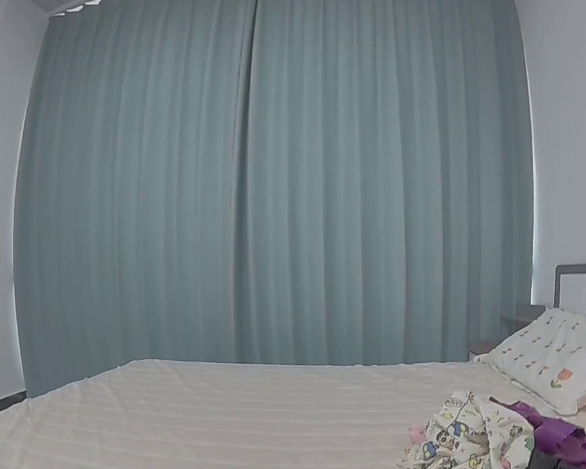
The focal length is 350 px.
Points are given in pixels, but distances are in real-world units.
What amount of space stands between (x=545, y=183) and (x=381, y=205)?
34.25 inches

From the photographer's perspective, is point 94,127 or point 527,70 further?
point 94,127

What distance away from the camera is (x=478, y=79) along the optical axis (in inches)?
71.91

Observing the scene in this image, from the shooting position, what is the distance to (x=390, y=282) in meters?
1.777

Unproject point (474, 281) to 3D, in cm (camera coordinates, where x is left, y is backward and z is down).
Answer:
(-96.5, -171.4, 21.9)

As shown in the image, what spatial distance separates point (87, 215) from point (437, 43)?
2310mm

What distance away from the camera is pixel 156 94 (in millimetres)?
2173

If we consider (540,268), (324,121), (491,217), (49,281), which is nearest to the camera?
(540,268)

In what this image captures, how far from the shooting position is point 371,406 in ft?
2.997

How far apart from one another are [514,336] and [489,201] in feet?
2.586

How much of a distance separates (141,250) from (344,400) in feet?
5.108

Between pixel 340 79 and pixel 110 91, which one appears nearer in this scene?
pixel 340 79

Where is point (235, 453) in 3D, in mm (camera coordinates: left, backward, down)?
(141, -667, 456)

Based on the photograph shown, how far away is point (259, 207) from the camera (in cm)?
195.3

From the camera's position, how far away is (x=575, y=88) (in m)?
1.256

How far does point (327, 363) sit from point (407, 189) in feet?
3.360

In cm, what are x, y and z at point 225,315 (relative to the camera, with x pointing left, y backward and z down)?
(37.1, -189.2, 42.5)

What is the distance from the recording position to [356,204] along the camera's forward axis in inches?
73.24

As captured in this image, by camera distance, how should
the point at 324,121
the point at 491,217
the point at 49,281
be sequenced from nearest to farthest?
the point at 491,217
the point at 324,121
the point at 49,281

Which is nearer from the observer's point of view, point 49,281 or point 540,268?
point 540,268

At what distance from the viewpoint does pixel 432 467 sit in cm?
50.3

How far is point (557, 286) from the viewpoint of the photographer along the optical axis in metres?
1.301

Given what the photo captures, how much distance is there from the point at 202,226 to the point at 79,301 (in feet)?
3.197
